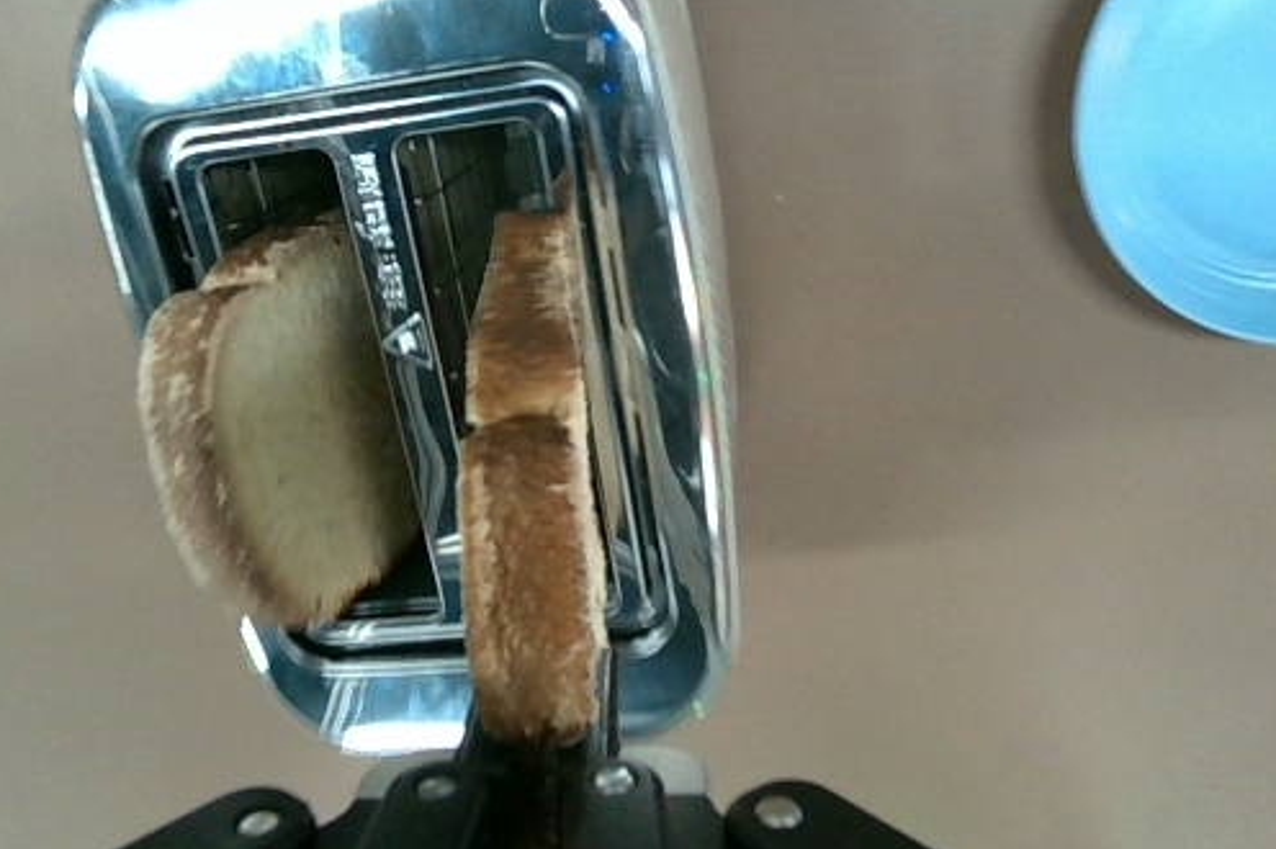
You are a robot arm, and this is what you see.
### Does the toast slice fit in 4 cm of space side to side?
Yes

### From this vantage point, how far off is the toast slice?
I'd estimate 14.1 cm.

